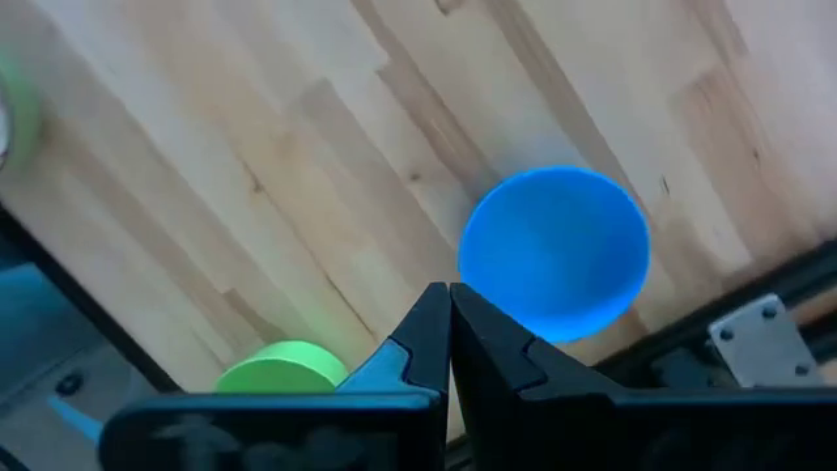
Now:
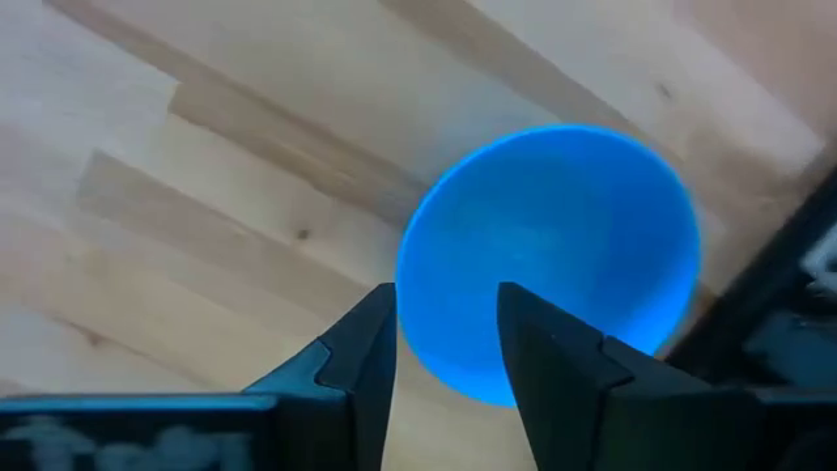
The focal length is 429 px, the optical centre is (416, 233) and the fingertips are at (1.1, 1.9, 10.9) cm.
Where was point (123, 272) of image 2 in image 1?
[298, 156]
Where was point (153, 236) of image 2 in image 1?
[328, 142]
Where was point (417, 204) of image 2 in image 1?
[487, 192]
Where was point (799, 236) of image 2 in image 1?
[716, 311]
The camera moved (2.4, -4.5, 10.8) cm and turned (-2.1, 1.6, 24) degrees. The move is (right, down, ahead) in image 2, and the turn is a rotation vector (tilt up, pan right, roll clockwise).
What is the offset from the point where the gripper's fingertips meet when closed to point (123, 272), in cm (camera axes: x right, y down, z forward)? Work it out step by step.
Same point in image 1: (298, 156)
Lens distortion: small
With the camera's turn undone = (298, 156) rotated by (2.1, -1.6, -24) degrees = (260, 197)
Parallax in x = 260 - 123 = 137 px
Pixels from centre = 260 - 416 = -156 px
Depth = (focal length * move right - pixels from centre * move ahead) / parallax = (429 * 2.4 - (-156) * 10.8) / 137 = (1029.6 - (-1684.8)) / 137 = 2714.4 / 137 = 19.8 cm
Right of the camera ~ -13.7 cm
Down from the camera ~ 1.8 cm
From the fingertips = (right, down, depth) - fingertips = (-13.7, 1.8, 19.8) - (1.1, 1.9, 10.9) = (-14.8, -0.1, 8.9) cm
If I closed now, would that point be between the fingertips? no
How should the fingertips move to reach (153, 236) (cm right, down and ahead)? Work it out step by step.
Same point in image 1: (328, 142)
Lens distortion: small
With the camera's turn undone = (328, 142) rotated by (2.1, -1.6, -24) degrees = (282, 172)
Parallax in x = 282 - 153 = 129 px
Pixels from centre = 282 - 416 = -134 px
Depth = (focal length * move right - pixels from centre * move ahead) / parallax = (429 * 2.4 - (-134) * 10.8) / 129 = (1029.6 - (-1447.2)) / 129 = 2476.8 / 129 = 19.2 cm
Right of the camera = (x - centre x) * depth / focal length = (153 - 416) * 19.2 / 429 = -11.8 cm
Down from the camera = (y - centre y) * depth / focal length = (236 - 233) * 19.2 / 429 = 0.1 cm
From the fingertips = (right, down, depth) - fingertips = (-11.8, 0.1, 19.2) - (1.1, 1.9, 10.9) = (-12.9, -1.8, 8.3) cm
If I closed now, would that point be between the fingertips? no
